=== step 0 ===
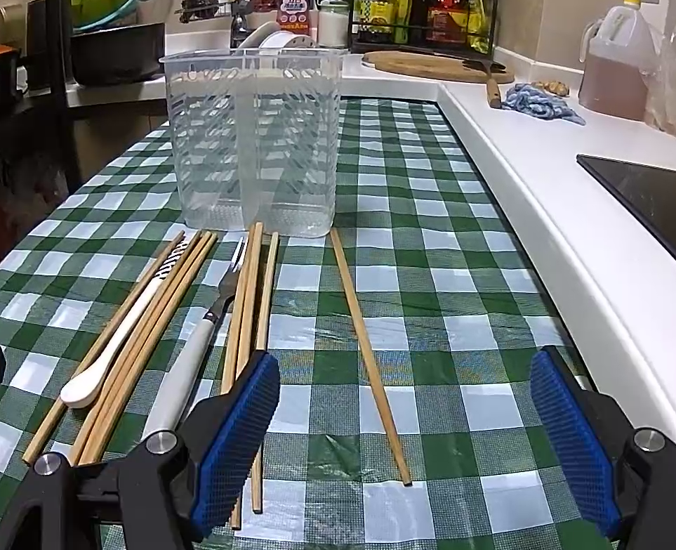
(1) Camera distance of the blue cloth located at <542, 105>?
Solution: 55.4 cm
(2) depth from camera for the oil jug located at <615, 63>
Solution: 59.5 cm
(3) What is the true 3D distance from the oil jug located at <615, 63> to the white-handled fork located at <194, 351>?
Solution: 80.4 cm
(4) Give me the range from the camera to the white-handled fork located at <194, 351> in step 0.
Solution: 24.2 cm
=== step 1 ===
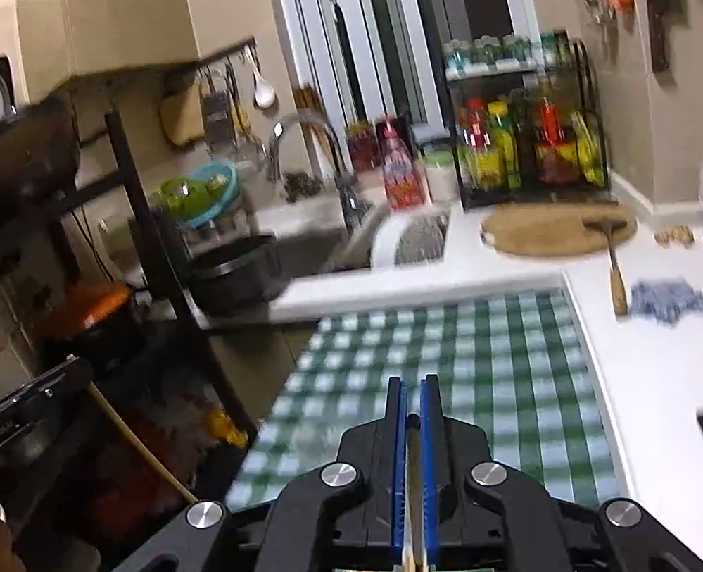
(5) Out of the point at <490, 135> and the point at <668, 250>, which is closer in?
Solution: The point at <668, 250>
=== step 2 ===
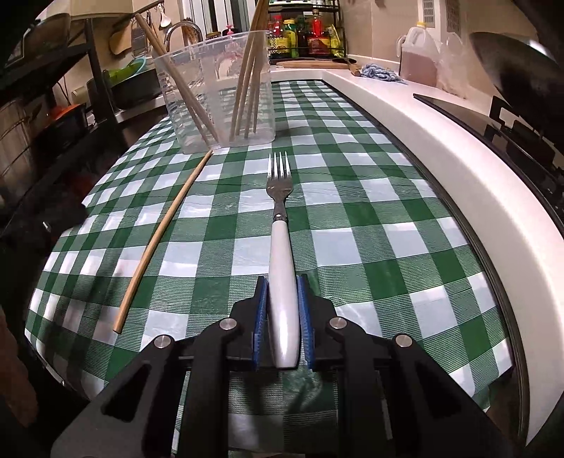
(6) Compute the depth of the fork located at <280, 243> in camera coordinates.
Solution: 14.1 cm
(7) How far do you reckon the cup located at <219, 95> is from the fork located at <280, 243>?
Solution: 20.8 cm
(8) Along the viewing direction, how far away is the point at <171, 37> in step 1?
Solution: 112.6 cm
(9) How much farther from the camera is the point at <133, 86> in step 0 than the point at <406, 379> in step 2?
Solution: 70.2 cm
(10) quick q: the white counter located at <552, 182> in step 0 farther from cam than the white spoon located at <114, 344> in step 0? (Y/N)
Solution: Y
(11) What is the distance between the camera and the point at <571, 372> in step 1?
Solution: 54.6 cm
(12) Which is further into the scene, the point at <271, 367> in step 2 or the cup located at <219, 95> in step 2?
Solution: The cup located at <219, 95> in step 2
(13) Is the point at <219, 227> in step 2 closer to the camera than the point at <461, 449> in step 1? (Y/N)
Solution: N
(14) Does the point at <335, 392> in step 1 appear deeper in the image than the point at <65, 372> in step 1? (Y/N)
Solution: Y
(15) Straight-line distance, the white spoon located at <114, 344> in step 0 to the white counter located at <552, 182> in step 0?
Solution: 37.1 cm
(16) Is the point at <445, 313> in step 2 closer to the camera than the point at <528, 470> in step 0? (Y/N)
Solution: Y
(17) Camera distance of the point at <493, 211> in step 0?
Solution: 41.2 cm
